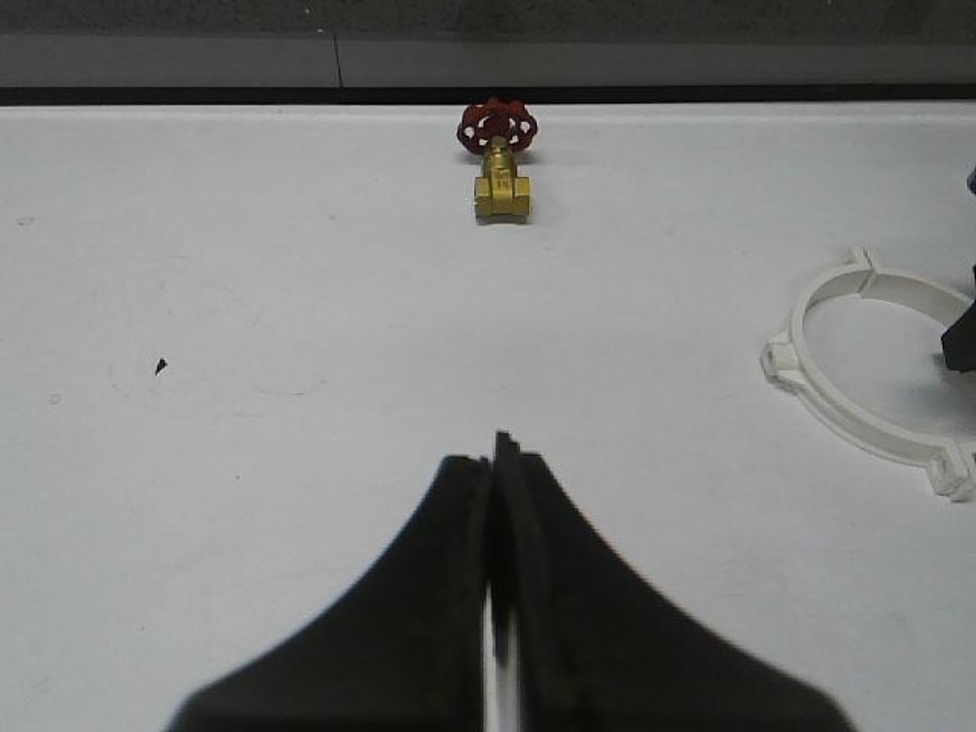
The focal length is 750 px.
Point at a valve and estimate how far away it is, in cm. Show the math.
Location: (496, 128)
Opposite edges: (497, 99), (497, 214)
Apparent size = 214 - 99 = 115 px
Physical size: about 7.3 cm
Distance from the camera = focal length * physical size / apparent size = 750 * 7.3 / 115 = 47.6 cm
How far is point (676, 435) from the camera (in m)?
0.374
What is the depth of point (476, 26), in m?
0.512
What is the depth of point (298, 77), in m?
0.536
